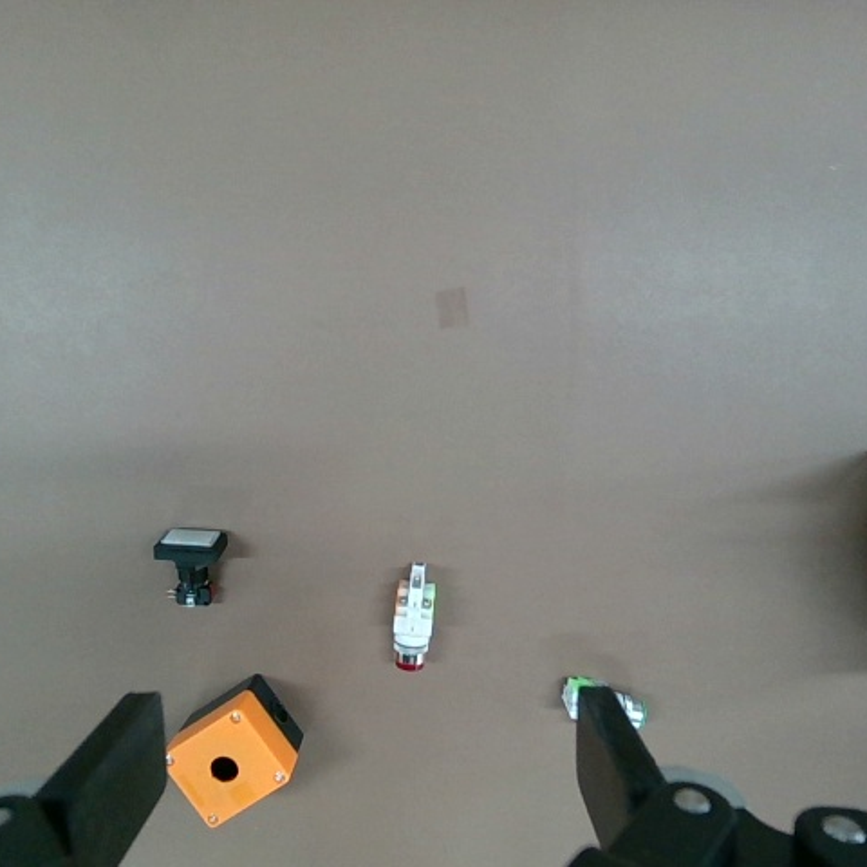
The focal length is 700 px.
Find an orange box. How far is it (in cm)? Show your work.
Location: (232, 752)
Edge pixels: (205, 710), (266, 797)
Size in the image = sqrt((266 - 205)^2 + (797 - 710)^2) = 106 px
True size ≈ 8.2 cm
Depth = focal length * true size / size in the image = 700 * 8.2 / 106 = 54.2 cm
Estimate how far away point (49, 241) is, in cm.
54.9
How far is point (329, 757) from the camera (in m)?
0.600
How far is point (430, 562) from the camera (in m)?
0.577
